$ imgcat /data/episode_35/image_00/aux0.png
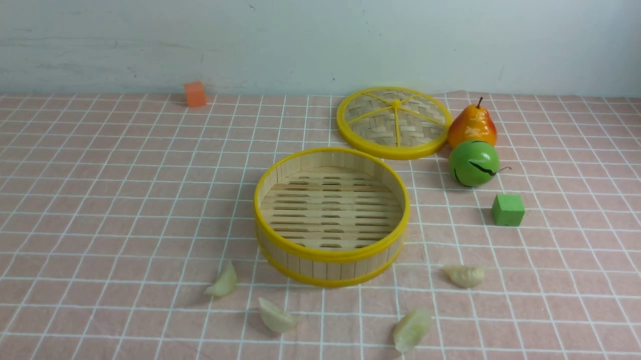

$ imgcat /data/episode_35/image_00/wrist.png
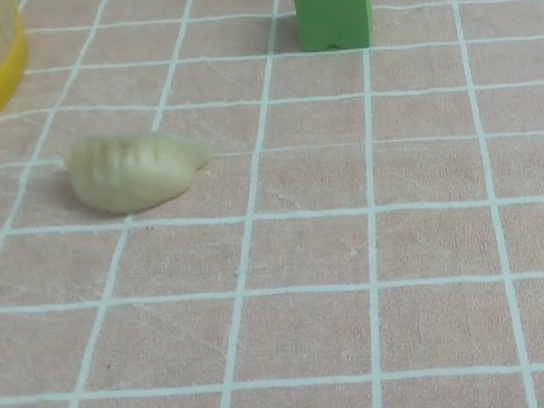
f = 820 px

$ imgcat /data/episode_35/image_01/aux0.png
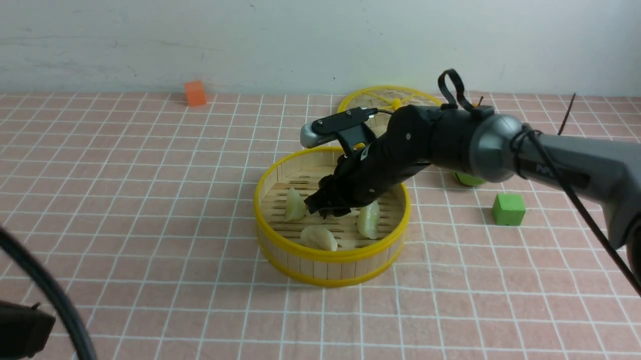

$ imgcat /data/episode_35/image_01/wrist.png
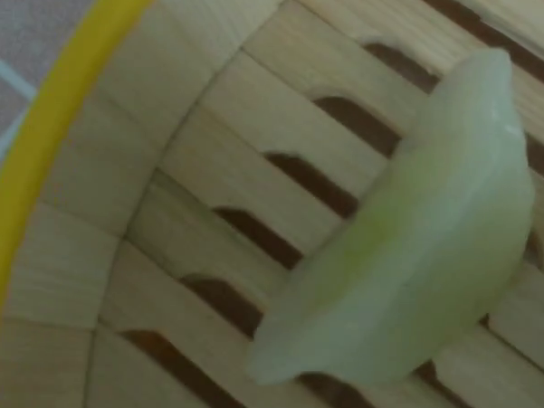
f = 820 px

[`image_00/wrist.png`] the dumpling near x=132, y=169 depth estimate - 34 cm
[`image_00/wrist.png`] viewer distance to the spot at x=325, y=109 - 37 cm
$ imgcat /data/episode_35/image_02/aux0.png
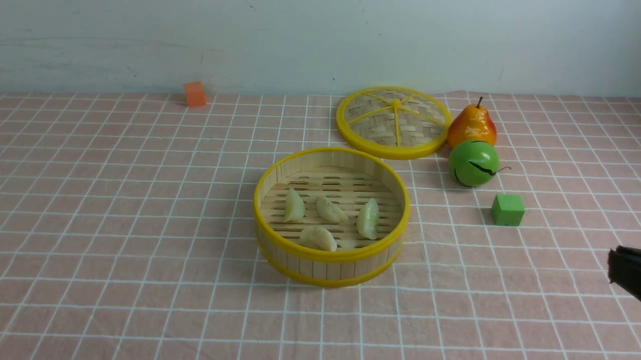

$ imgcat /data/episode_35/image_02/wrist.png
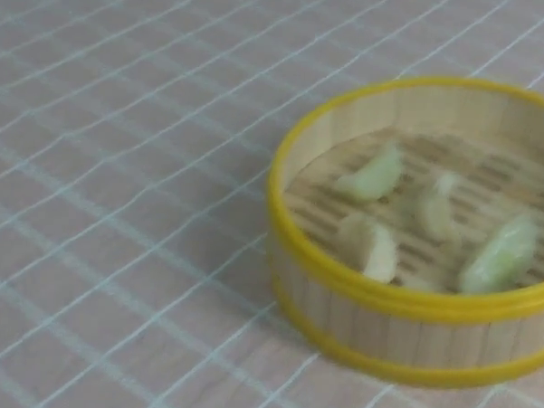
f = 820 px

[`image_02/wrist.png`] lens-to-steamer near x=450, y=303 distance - 41 cm
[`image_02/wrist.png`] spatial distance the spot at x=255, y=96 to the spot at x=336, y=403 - 32 cm
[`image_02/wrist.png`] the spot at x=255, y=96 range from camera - 69 cm
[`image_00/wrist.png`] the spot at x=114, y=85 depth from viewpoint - 41 cm
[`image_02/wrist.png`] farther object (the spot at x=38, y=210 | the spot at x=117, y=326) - the spot at x=38, y=210
